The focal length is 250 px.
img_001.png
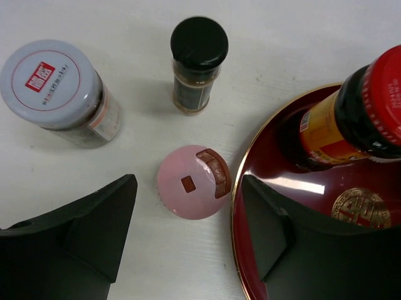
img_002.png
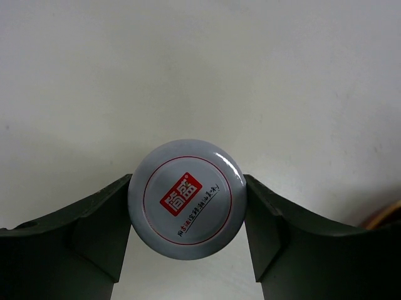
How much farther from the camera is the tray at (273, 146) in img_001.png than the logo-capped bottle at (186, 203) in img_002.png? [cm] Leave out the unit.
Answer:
14.4
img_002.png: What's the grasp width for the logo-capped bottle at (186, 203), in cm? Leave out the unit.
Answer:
5.9
